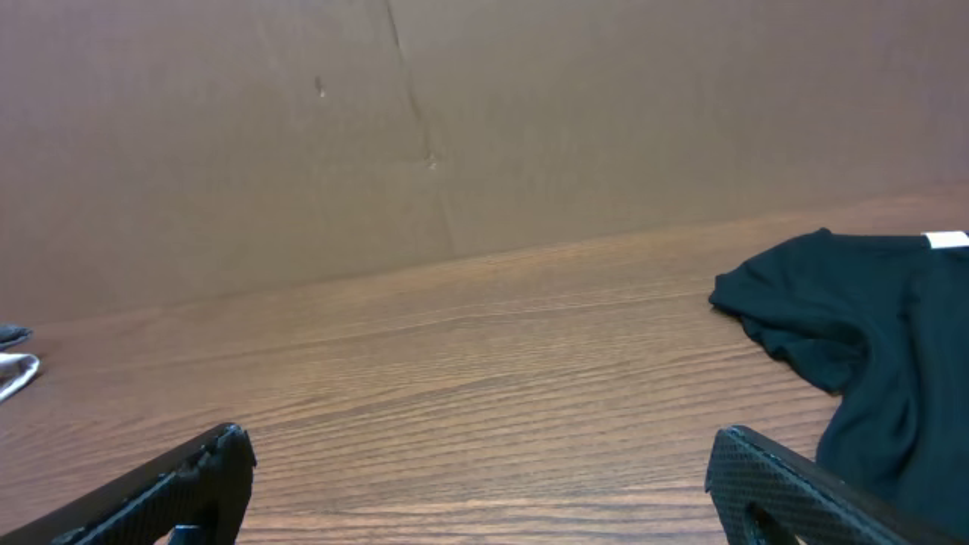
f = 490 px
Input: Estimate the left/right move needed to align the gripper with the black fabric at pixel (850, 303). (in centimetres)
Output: Right: 27.8 centimetres
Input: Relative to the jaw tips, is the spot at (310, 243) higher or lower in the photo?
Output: Higher
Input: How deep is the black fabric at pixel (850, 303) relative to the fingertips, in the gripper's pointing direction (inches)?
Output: 10.0 inches
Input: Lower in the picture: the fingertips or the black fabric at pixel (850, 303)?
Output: The fingertips
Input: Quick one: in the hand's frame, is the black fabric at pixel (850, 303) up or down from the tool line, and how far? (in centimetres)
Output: Down: 10.4 centimetres
